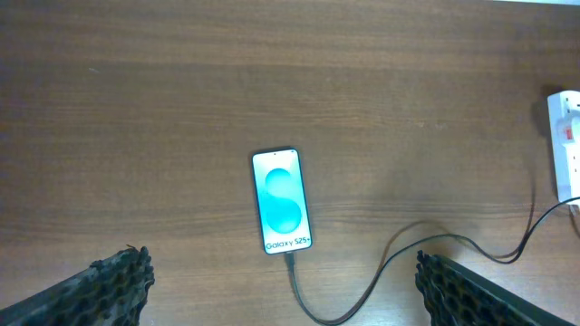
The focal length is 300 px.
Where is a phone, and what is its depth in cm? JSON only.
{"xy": [283, 211], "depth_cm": 46.1}
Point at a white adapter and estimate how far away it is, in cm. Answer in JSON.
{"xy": [563, 100], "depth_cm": 53.7}
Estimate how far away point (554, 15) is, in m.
0.586
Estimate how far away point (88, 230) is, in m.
0.429
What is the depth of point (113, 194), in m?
0.439
